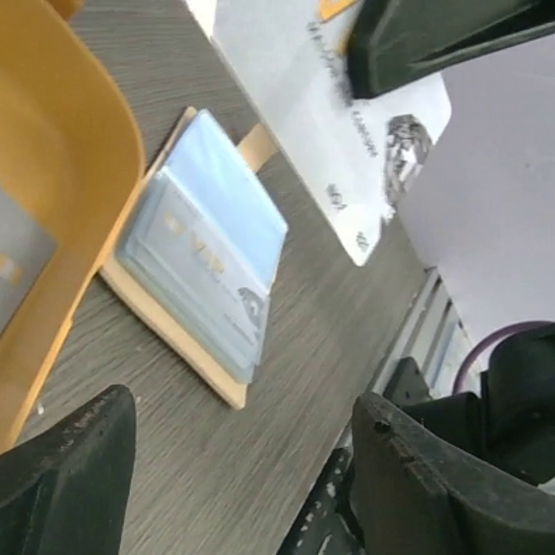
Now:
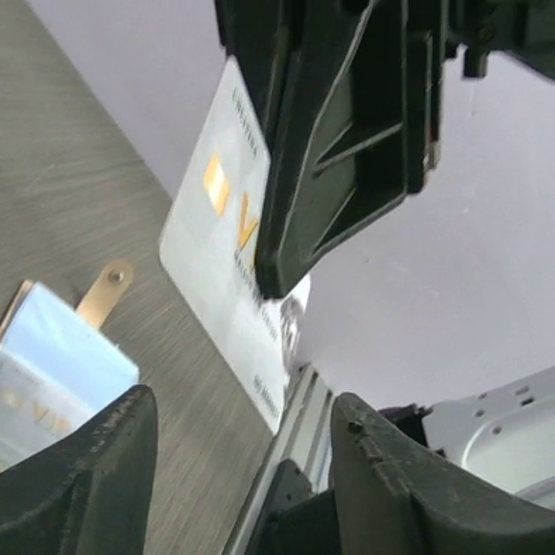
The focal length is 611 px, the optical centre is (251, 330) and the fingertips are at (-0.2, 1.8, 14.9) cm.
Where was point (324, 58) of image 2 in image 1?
out of view
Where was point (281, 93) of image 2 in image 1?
out of view
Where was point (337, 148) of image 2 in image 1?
out of view
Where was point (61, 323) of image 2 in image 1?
[221, 158]
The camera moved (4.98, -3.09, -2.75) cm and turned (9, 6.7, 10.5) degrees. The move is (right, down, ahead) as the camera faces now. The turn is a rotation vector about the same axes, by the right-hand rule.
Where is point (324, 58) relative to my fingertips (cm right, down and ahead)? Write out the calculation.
In image 1: out of view, so can't triangulate
Estimated depth ≈ 15.9 cm
Right of the camera = (x - centre x) * depth / focal length = (324 - 251) * 15.9 / 611 = 1.9 cm
Down from the camera = (y - centre y) * depth / focal length = (58 - 330) * 15.9 / 611 = -7.1 cm
From the fingertips = (right, down, depth) - fingertips = (1.9, -7.1, 15.9) - (-0.2, 1.8, 14.9) = (2.1, -8.9, 1.0) cm
Is that point where the fingertips would close? no
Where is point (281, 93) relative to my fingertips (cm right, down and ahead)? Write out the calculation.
In image 1: out of view, so can't triangulate
Estimated depth ≈ 16.2 cm
Right of the camera = (x - centre x) * depth / focal length = (281 - 251) * 16.2 / 611 = 0.8 cm
Down from the camera = (y - centre y) * depth / focal length = (93 - 330) * 16.2 / 611 = -6.3 cm
From the fingertips = (right, down, depth) - fingertips = (0.8, -6.3, 16.2) - (-0.2, 1.8, 14.9) = (1.0, -8.1, 1.3) cm
Is that point where the fingertips would close? no
